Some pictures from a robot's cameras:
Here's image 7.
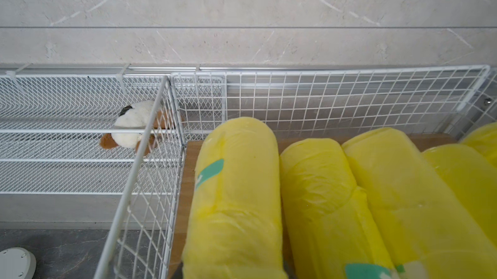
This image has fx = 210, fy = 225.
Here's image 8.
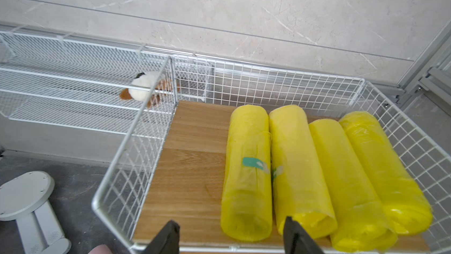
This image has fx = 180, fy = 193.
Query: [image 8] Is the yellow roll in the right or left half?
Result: right
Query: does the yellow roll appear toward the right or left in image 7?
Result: right
